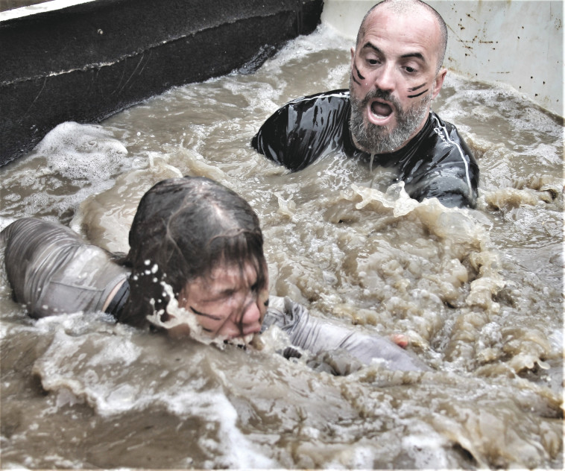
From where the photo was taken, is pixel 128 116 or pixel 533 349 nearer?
pixel 533 349

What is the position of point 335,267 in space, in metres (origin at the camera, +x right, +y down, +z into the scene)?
(0.27, 0.16, 3.17)

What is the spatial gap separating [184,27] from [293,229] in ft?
8.67

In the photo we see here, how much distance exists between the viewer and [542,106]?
4.98 metres

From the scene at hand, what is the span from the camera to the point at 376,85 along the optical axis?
3.54 meters

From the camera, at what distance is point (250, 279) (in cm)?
214

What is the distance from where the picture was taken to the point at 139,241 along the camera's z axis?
2.24 metres

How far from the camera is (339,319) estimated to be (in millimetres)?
2785

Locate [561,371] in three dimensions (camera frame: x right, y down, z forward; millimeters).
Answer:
(1080, 526, 2365)

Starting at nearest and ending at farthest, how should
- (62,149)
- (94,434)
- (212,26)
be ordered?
(94,434), (62,149), (212,26)

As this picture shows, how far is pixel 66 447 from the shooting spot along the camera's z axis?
1855 millimetres

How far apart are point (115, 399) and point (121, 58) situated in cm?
342

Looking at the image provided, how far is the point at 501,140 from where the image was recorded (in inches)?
180

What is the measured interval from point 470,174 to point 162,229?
7.10 feet

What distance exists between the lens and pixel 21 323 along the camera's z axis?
254 cm

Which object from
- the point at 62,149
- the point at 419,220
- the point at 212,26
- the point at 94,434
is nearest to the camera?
the point at 94,434

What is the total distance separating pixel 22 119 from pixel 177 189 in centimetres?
256

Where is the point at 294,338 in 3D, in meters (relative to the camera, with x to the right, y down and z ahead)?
(0.05, 0.42, 2.47)

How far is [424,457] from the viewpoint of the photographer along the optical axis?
1845mm

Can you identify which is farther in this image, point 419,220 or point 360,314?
point 419,220

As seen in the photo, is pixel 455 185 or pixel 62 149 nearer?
pixel 455 185

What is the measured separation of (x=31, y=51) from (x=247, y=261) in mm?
2938

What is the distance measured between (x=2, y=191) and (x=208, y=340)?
88.0 inches
